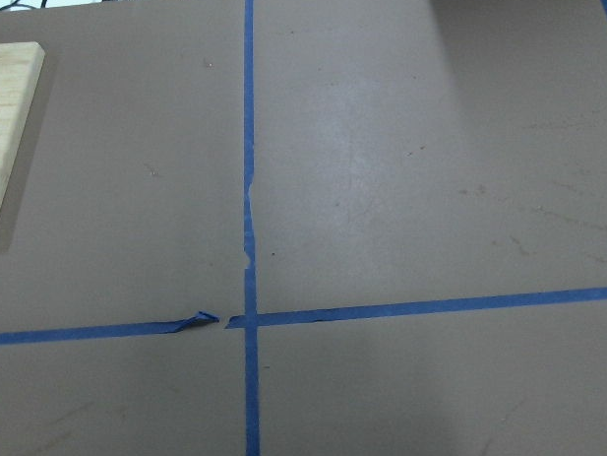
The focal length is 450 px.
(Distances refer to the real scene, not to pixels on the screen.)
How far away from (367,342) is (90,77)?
15.94 inches

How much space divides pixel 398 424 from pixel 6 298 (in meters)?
0.341

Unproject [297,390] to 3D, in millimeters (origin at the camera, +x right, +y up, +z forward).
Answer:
(-5, -124, 348)

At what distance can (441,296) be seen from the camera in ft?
1.228

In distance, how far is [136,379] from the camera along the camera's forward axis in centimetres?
35.6

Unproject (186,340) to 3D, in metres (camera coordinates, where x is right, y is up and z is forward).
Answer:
(-0.095, -0.091, 0.368)

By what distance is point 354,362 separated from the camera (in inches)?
13.95

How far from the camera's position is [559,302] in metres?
0.368

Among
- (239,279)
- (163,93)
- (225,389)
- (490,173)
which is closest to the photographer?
(225,389)

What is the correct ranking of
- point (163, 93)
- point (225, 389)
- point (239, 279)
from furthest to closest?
point (163, 93), point (239, 279), point (225, 389)

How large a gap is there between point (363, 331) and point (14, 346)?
28.6 cm

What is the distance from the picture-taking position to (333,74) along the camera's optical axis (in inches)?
19.02

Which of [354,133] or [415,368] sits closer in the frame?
[415,368]

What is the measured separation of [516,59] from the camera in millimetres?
482

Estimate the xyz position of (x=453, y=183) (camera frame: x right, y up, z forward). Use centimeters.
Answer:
(13.8, 4.1, 42.0)

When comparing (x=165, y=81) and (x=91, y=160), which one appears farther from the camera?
(x=165, y=81)

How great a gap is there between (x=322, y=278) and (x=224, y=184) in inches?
5.16

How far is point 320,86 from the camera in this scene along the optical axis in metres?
0.477

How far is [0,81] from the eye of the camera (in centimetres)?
47.3

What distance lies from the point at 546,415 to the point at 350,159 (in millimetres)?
264

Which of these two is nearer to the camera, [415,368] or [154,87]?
[415,368]

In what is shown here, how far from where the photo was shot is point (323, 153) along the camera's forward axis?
0.441m

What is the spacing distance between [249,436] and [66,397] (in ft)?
0.483
